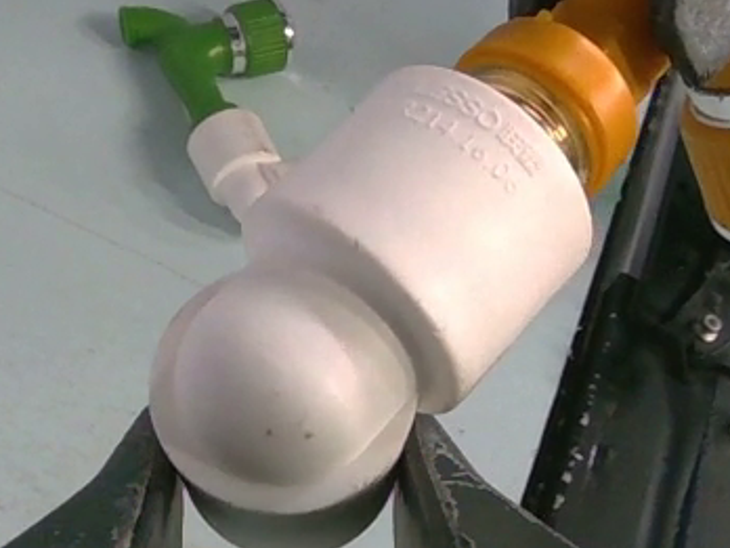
### Compared with the white elbow fitting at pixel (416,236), does the green faucet need the focus ring turned more toward minimum focus?
no

### From the camera's view, does putting your hand on the left side of the white elbow fitting and pushing move the white elbow fitting toward the green faucet?
no

### Suppose we store range-from-camera for the green faucet and the white elbow fitting. Which gets the minimum of the two ranges, the white elbow fitting or the green faucet?
the white elbow fitting

### If the green faucet were slid straight up to the top edge of the photo, would it still be in the right half?
no

### If a printer prints this photo starting from its bottom edge, which of the white elbow fitting or the green faucet gets printed first?
the white elbow fitting

